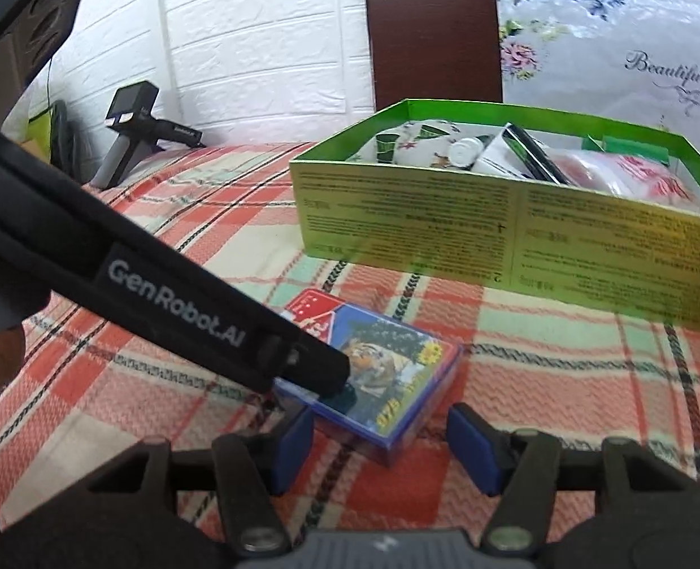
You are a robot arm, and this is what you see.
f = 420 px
Q: In terms of distance to the camera, which is greater: the point at (379, 473) or the point at (642, 168)?
(A) the point at (379, 473)
(B) the point at (642, 168)
A: (B) the point at (642, 168)
Q: What's the camera depth reading for the point at (695, 453)?
(A) 22.7 centimeters
(B) 11.5 centimeters
A: (B) 11.5 centimeters
Q: Which is the more faraway one, the point at (281, 85) or the point at (563, 137)?
(A) the point at (563, 137)
(B) the point at (281, 85)
A: (B) the point at (281, 85)
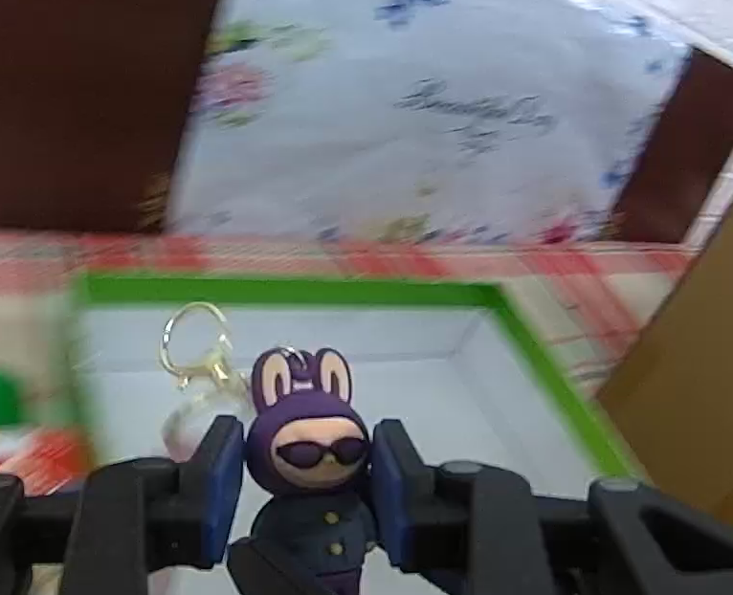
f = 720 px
Q: In terms of distance to the camera, which is greater: the point at (300, 30) or the point at (718, 101)?
(A) the point at (300, 30)
(B) the point at (718, 101)
A: (B) the point at (718, 101)
Q: What's the camera depth reading for the point at (424, 481)?
(A) 11.2 centimeters
(B) 22.5 centimeters
A: (A) 11.2 centimeters
Q: Which is the more faraway one, the point at (666, 19) or the point at (327, 79)?
(A) the point at (327, 79)
(B) the point at (666, 19)
A: (B) the point at (666, 19)
